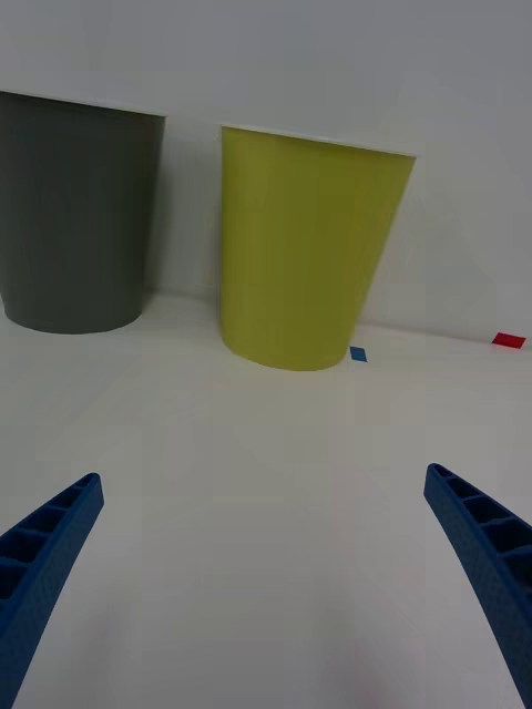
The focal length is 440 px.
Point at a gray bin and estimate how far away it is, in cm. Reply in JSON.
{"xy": [78, 209], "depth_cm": 41.3}
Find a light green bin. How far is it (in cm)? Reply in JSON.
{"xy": [300, 248], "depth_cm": 40.4}
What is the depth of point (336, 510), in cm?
30.5
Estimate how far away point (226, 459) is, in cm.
33.7
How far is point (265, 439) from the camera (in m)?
0.365
